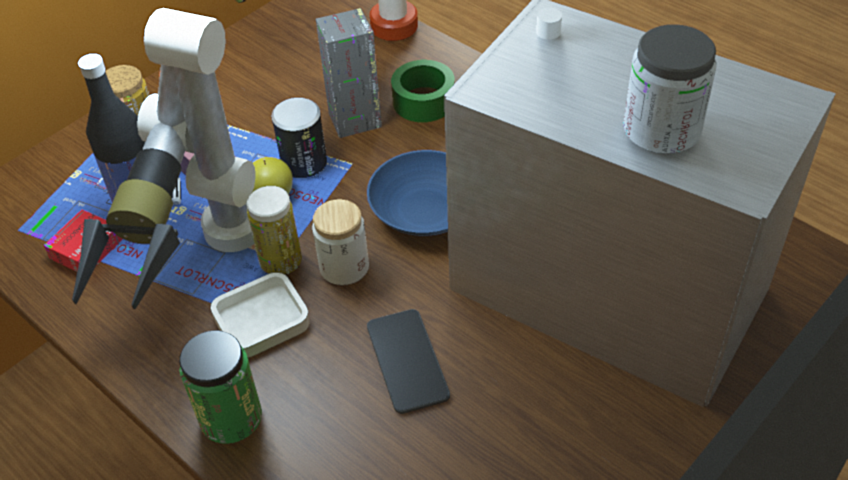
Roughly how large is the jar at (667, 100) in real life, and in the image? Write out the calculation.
Actual span ~ 13.4 cm
Edges: (657, 151), (682, 25)
Span in the image = sqrt((682 - 657)**2 + (151 - 25)**2) = 128 px
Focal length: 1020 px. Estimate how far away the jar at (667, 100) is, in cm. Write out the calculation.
Depth = focal length * actual span / span in the image = 1020 * 13.4 / 128 = 106.8 cm
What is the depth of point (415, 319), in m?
1.41
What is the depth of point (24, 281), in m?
1.50
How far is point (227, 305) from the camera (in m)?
1.44
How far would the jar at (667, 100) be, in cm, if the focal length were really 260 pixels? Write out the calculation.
Depth = focal length * actual span / span in the image = 260 * 13.4 / 128 = 27.2 cm
